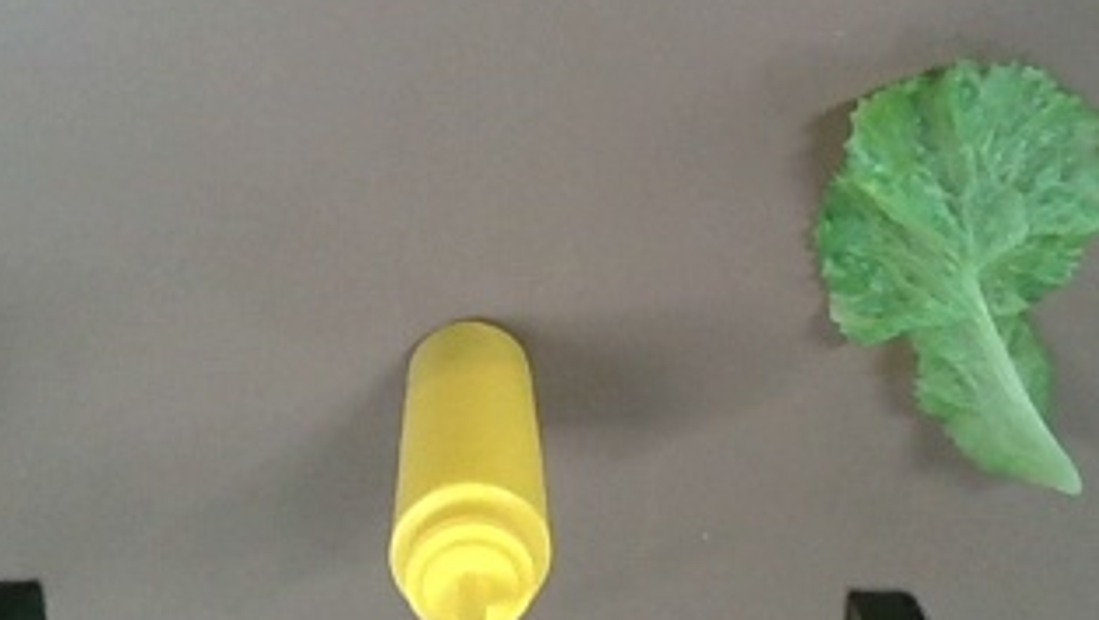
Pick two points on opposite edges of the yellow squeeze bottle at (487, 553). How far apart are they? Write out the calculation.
Real size ≈ 4.5 cm
Edges: (393, 563), (547, 547)
Size in the image = √((547 − 393)² + (563 − 547)²) = 155 px
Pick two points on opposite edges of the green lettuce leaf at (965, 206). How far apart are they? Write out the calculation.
Real size ≈ 13.8 cm
Edges: (940, 420), (982, 66)
Size in the image = √((982 − 940)² + (420 − 66)²) = 356 px
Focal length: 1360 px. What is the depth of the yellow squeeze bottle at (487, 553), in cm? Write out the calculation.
Distance = focal length × real size ÷ size in the image = 1360 × 4.5 ÷ 155 = 39.5 cm
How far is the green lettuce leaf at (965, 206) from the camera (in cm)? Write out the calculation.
Distance = focal length × real size ÷ size in the image = 1360 × 13.8 ÷ 356 = 52.7 cm
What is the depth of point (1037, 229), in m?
0.506
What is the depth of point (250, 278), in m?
0.519
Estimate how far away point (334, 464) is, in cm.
54.0
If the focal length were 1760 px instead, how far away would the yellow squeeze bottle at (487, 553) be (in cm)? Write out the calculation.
Distance = focal length × real size ÷ size in the image = 1760 × 4.5 ÷ 155 = 51.1 cm
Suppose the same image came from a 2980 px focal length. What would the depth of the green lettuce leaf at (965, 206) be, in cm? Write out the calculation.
Distance = focal length × real size ÷ size in the image = 2980 × 13.8 ÷ 356 = 115.5 cm
